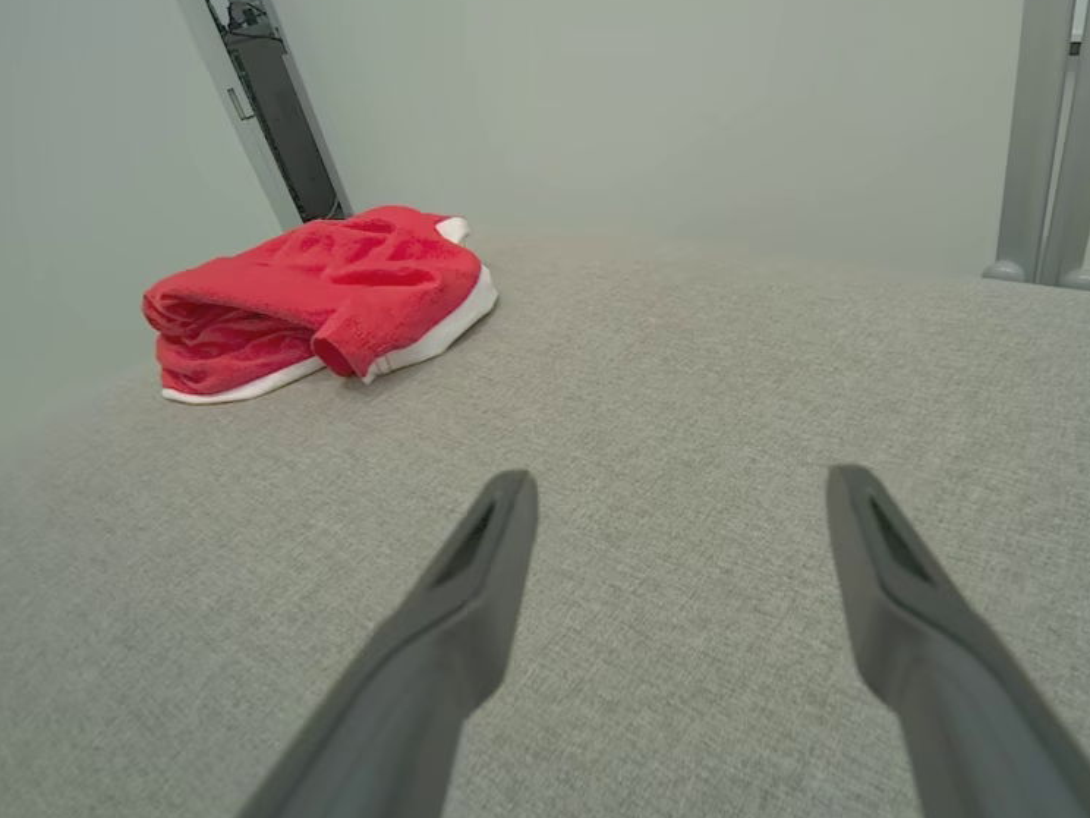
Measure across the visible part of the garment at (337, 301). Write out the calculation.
Real span ≈ 19.1 cm
Opposite edges: (155, 347), (483, 266)
Apparent span = √((483 - 155)² + (347 - 266)²) = 338 px
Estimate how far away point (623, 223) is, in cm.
88.2
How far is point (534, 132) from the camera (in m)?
0.89
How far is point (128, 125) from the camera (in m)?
0.75
